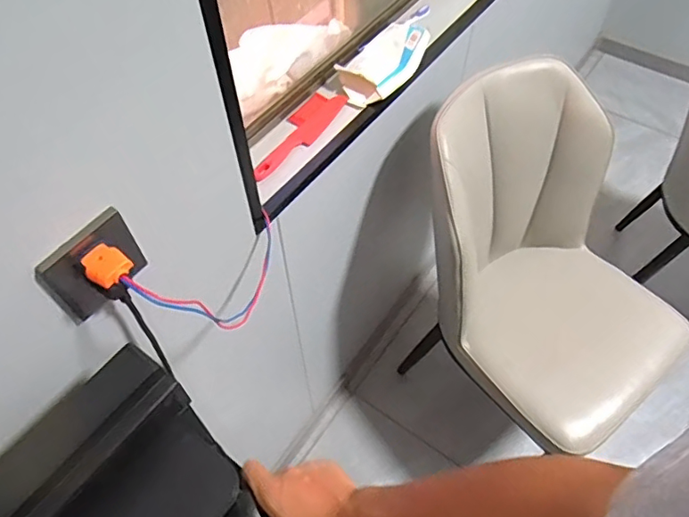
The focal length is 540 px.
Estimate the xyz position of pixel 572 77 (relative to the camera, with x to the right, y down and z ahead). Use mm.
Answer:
(424, -335, 1000)

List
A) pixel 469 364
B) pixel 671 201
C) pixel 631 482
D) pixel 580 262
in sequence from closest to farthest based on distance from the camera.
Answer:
1. pixel 631 482
2. pixel 469 364
3. pixel 580 262
4. pixel 671 201

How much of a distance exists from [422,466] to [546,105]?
97.9 cm

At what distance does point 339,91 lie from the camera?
88.6 cm

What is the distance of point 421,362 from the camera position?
62.79 inches

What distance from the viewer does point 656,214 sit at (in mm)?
1819

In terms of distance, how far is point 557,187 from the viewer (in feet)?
3.852

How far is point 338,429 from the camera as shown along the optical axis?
1498 millimetres

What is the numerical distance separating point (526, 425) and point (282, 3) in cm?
163.3

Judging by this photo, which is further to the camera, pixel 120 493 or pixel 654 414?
pixel 654 414

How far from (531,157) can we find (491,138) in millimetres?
125

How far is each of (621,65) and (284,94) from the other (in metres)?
2.201

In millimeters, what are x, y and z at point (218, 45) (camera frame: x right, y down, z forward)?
(-119, -202, 510)

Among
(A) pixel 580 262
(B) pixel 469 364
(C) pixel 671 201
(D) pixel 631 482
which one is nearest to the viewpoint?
(D) pixel 631 482

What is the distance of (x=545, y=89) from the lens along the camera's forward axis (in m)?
1.008

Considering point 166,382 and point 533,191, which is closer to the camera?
point 166,382

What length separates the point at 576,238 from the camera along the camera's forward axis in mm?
1259

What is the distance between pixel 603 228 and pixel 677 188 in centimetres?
59.1

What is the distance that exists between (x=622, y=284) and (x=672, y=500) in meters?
1.066

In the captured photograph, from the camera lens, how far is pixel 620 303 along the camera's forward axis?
1.219 m

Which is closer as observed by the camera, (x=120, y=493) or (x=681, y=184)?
(x=120, y=493)

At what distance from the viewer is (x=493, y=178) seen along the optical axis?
1092mm

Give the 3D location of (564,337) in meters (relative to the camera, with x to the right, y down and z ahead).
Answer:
(0.490, 0.176, 1.198)
